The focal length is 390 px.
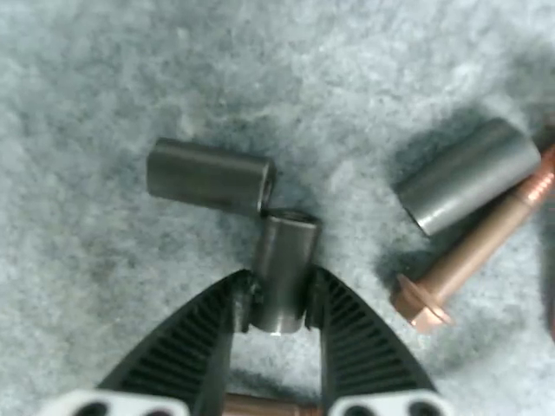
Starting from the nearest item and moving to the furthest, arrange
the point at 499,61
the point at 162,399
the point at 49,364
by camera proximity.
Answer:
the point at 162,399, the point at 499,61, the point at 49,364

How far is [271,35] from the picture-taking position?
0.113 m

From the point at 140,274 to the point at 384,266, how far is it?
0.257 feet

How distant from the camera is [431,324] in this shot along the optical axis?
10.7 cm

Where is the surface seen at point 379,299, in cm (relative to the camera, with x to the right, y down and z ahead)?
(2.8, 2.8, 12.1)

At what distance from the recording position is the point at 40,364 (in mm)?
137

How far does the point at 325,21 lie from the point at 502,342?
0.108 metres

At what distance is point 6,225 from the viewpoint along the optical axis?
130mm

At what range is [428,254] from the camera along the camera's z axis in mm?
117

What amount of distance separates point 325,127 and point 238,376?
8.5cm

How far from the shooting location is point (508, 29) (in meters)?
0.106

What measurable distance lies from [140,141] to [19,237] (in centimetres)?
5.4

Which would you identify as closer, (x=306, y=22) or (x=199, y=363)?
(x=199, y=363)

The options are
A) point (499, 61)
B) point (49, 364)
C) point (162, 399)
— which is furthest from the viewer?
point (49, 364)

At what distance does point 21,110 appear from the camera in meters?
0.124

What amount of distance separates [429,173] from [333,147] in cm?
2.8

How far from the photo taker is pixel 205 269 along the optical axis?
12.5cm

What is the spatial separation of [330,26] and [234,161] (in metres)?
0.047

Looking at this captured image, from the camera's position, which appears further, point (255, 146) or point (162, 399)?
point (255, 146)

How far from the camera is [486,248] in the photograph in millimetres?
107

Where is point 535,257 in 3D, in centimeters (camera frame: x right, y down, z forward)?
(7.2, 1.4, 11.4)

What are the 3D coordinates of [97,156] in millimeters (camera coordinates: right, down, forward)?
(-60, -16, 123)

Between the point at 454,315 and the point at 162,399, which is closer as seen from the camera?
the point at 162,399
